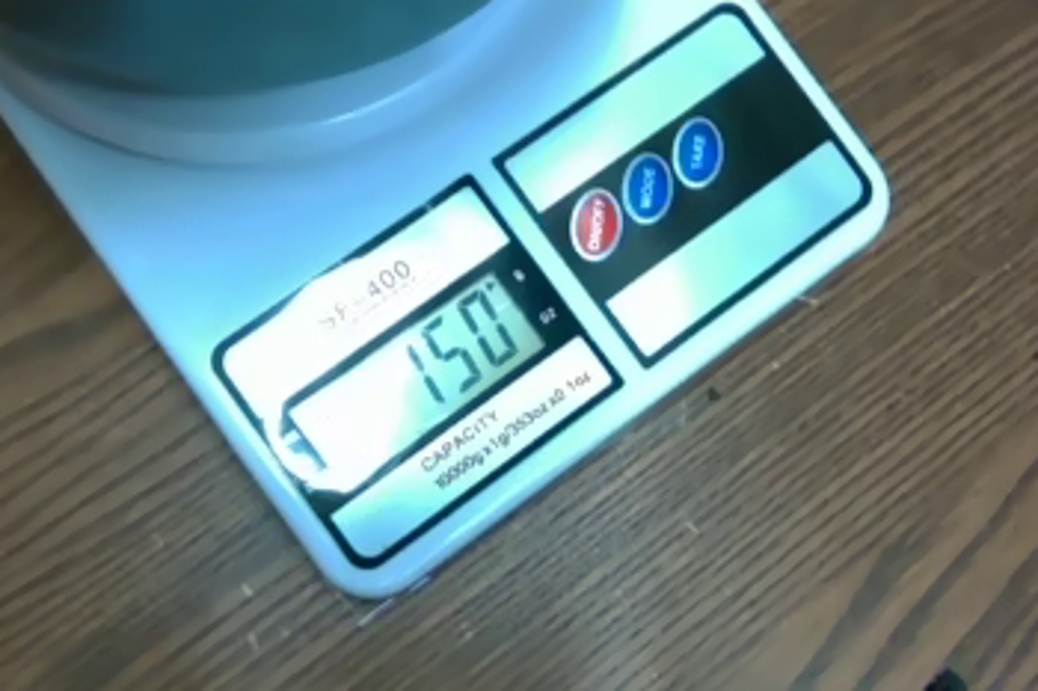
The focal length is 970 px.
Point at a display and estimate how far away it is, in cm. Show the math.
Location: (470, 345)
Edge pixels: (312, 453), (521, 307)
Size in the image = √((521 − 312)² + (453 − 307)²) = 255 px
Physical size ≈ 5.3 cm
Distance from the camera = focal length × physical size ÷ size in the image = 970 × 5.3 ÷ 255 = 20.2 cm
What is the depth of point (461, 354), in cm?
20.3
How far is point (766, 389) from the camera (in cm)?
22.0
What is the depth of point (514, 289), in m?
0.205
